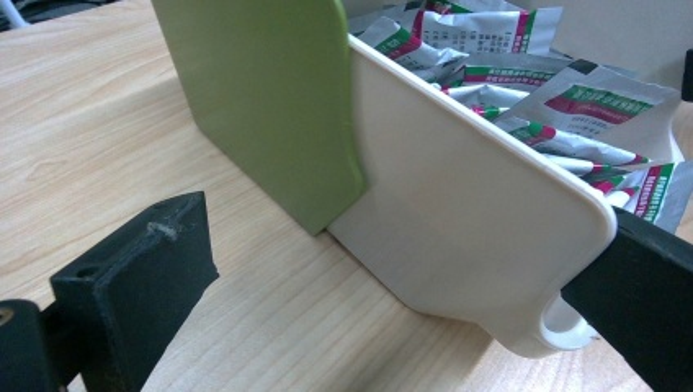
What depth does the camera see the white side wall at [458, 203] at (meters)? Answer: 0.09m
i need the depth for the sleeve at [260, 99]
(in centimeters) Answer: 15cm
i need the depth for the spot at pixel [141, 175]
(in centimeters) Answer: 21cm
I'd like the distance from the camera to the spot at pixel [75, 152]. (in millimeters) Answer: 219mm
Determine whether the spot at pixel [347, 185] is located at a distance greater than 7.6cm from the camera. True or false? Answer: True
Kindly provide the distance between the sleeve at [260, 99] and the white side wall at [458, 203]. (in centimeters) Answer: 10cm
